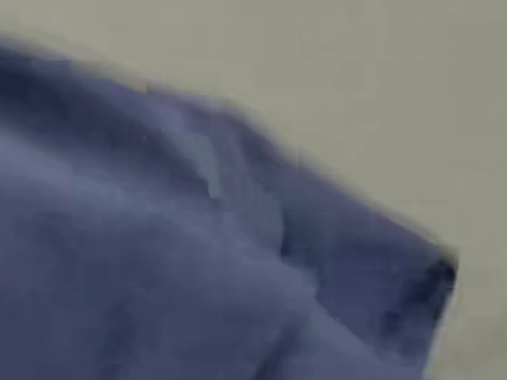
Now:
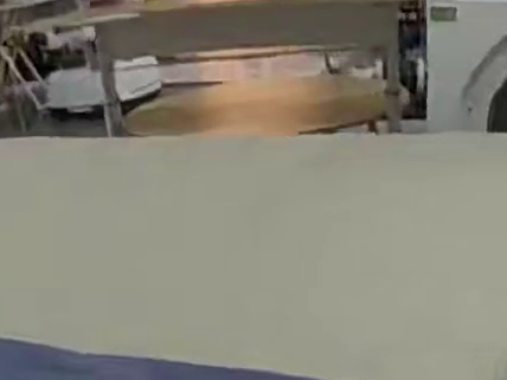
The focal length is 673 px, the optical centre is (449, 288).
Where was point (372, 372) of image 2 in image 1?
[142, 54]
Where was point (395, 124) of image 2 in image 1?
out of view
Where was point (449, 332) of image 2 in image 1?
[236, 8]
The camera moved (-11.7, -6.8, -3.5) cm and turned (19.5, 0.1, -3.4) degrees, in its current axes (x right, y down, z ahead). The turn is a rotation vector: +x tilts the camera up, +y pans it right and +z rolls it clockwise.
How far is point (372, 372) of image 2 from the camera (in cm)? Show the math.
Match in image 1: (142, 54)
Lens distortion: too large to triangulate
Depth ~ 38.4 cm
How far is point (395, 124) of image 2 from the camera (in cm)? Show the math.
Match in image 1: out of view, so can't triangulate
Depth ~ 159.1 cm
